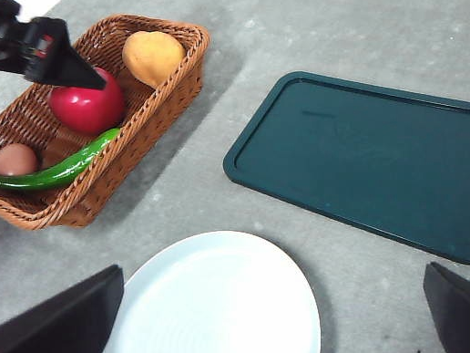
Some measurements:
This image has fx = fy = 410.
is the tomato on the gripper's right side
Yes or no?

No.

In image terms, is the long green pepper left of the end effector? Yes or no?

Yes.

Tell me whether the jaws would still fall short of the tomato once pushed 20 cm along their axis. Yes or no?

Yes.

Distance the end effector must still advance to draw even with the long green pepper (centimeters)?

Around 31.1 cm.

